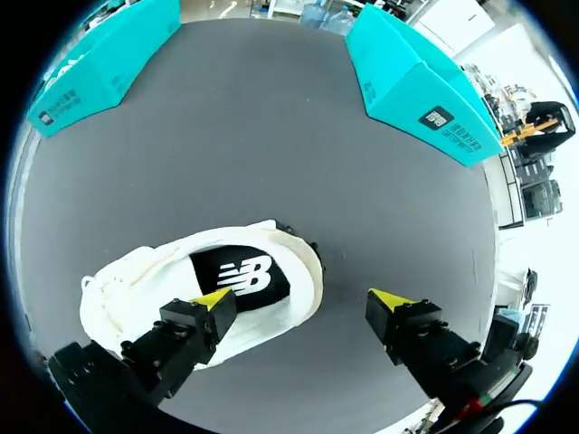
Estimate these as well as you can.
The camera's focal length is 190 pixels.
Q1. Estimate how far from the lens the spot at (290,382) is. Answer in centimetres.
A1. The depth is 18.4 centimetres.

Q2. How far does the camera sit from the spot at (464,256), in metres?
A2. About 0.307 metres.

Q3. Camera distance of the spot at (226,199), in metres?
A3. 0.194 metres or so.

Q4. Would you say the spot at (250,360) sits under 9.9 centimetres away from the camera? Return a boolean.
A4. false

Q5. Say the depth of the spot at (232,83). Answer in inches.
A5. Roughly 8.3 inches.

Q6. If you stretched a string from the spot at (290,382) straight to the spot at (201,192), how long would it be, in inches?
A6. I'd say 10.3 inches.

